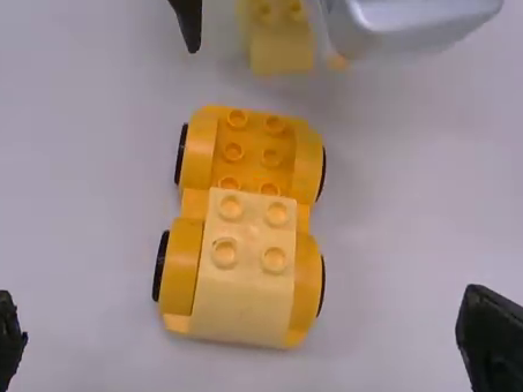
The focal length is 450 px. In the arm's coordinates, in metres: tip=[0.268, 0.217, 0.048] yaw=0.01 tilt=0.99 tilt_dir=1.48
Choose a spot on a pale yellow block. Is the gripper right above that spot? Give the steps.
Pale yellow block: at (249, 264)
Spot straight below the gripper: (205, 358)
Error right in the picture ≈ 0.011 m
Error up in the picture ≈ 0.025 m
Picture right, in the arm's axes = (cos(yaw), sin(yaw)) = (cos(0.01), sin(0.01)) = (1.000, 0.010)
Picture up, in the arm's axes = (-sin(yaw), cos(yaw)) = (-0.010, 1.000)
Move = error right * picture right + error up * picture up = 0.011 * (1.000, 0.010) + 0.025 * (-0.010, 1.000) = (0.011, 0.025) m
Goal = tip + move = (0.268, 0.217) + (0.011, 0.025) = (0.279, 0.242) m
Distance to move = sqrt(0.011^2 + 0.025^2) = 0.027 m
Lined up (within 0.02 m)? 0.027 >= 0.02, so no
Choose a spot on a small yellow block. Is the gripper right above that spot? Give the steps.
Small yellow block: at (278, 45)
Spot straight below the gripper: (205, 358)
Error right in the picture ≈ 0.031 m
Error up in the picture ≈ 0.143 m
Picture right, in the arm's axes = (cos(yaw), sin(yaw)) = (cos(0.01), sin(0.01)) = (1.000, 0.010)
Picture up, in the arm's axes = (-sin(yaw), cos(yaw)) = (-0.010, 1.000)
Move = error right * picture right + error up * picture up = 0.031 * (1.000, 0.010) + 0.143 * (-0.010, 1.000) = (0.030, 0.143) m
Goal = tip + move = (0.268, 0.217) + (0.030, 0.143) = (0.298, 0.360) m
Distance to move = sqrt(0.030^2 + 0.143^2) = 0.146 m
Lined up (within 0.02 m)? 0.146 >= 0.02, so no
